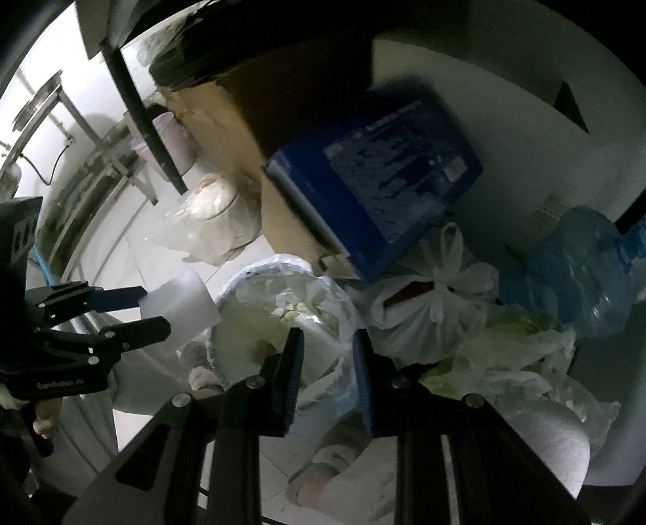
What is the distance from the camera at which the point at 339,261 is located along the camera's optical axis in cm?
28.5

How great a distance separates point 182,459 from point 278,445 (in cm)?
60.6

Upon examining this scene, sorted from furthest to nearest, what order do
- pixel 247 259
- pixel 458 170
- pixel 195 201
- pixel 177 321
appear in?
pixel 247 259 → pixel 195 201 → pixel 458 170 → pixel 177 321

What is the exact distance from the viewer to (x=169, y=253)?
2.522 ft

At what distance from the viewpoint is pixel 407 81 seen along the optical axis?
264mm

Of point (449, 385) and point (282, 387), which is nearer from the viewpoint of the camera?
point (282, 387)

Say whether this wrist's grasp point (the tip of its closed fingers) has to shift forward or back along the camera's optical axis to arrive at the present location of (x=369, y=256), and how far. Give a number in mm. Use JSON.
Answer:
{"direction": "forward", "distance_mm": 136}

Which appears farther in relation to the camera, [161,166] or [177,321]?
[161,166]

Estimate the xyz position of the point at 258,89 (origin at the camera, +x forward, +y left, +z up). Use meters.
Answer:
(0.332, 0.118, 0.310)

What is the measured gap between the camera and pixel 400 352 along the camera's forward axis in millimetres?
348

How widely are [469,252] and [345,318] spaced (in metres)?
0.236

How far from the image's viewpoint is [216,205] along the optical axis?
1.832ft

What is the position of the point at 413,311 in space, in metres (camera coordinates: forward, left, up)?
(0.325, -0.120, -0.058)

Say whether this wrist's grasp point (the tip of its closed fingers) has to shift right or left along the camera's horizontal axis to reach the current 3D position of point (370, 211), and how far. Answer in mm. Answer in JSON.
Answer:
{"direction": "right", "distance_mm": 46}

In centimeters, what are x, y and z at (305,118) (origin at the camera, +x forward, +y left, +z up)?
(44.9, 4.6, 31.7)

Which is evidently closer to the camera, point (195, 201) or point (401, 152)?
point (401, 152)

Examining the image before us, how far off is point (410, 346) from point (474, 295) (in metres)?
0.128

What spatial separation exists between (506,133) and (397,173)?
206 millimetres

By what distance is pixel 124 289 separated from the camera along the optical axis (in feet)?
0.521

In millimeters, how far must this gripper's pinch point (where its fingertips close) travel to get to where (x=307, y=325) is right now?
353

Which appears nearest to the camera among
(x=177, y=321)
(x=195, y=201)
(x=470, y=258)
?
(x=177, y=321)

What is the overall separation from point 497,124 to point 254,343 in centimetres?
57.3

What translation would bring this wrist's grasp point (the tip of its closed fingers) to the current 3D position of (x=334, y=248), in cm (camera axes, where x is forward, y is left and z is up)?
(14.0, -0.8, 6.0)

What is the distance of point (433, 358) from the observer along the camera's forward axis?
331 millimetres

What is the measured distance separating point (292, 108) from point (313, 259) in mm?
325

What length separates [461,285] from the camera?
1.076 feet

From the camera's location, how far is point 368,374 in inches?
3.38
